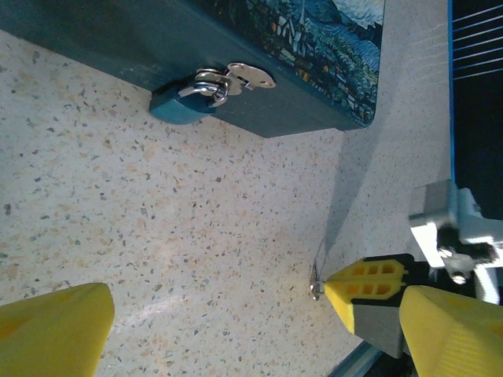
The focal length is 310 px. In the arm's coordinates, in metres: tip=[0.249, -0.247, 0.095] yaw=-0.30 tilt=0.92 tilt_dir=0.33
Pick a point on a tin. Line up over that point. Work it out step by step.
Tin: at (102, 39)
Spot straight below the gripper: (134, 258)
Error right in the image ≈ -0.027 m
Error up in the image ≈ 0.089 m
Image right, in the arm's axes = (cos(yaw), sin(yaw)) = (cos(-0.30), sin(-0.30)) = (0.955, -0.296)
Image up, in the arm's axes = (-sin(yaw), cos(yaw)) = (0.296, 0.955)
Move = error right × image right + error up × image up = -0.027 × (0.955, -0.296) + 0.089 × (0.296, 0.955) = (0.001, 0.093) m
Target = tip + move = (0.249, -0.247) + (0.001, 0.093) = (0.250, -0.154) m
Length of the move = √(0.001² + 0.093²) = 0.093 m
Already lined up (within 0.02 m)? 0.093 ≥ 0.02, so no
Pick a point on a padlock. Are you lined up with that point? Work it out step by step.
Padlock: at (182, 104)
Spot straight below the gripper: (134, 258)
Error right in the image ≈ 0.011 m
Error up in the image ≈ 0.073 m
Image right, in the arm's axes = (cos(yaw), sin(yaw)) = (cos(-0.30), sin(-0.30)) = (0.955, -0.296)
Image up, in the arm's axes = (-sin(yaw), cos(yaw)) = (0.296, 0.955)
Move = error right × image right + error up × image up = 0.011 × (0.955, -0.296) + 0.073 × (0.296, 0.955) = (0.032, 0.066) m
Target = tip + move = (0.249, -0.247) + (0.032, 0.066) = (0.281, -0.181) m
Length of the move = √(0.032² + 0.066²) = 0.073 m
Lined up (within 0.02 m)? 0.073 ≥ 0.02, so no
